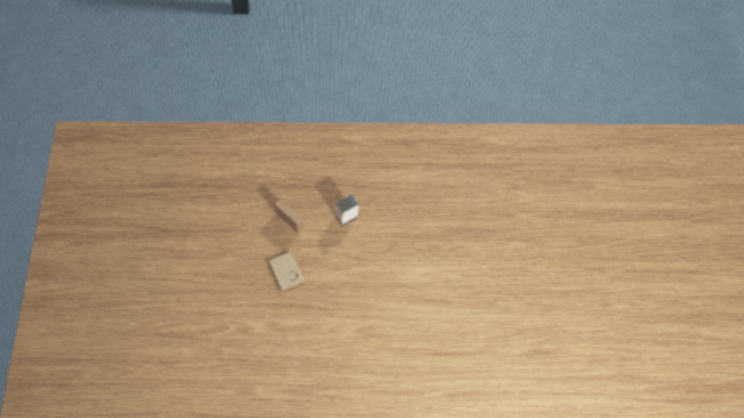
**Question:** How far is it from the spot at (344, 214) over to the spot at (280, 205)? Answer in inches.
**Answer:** 5 inches

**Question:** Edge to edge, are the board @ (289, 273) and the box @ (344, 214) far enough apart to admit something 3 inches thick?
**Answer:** Yes

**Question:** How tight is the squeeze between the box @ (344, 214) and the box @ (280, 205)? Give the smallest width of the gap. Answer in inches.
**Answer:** 3 inches

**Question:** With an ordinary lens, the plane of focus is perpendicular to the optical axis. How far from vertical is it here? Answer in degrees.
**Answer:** 64 deg

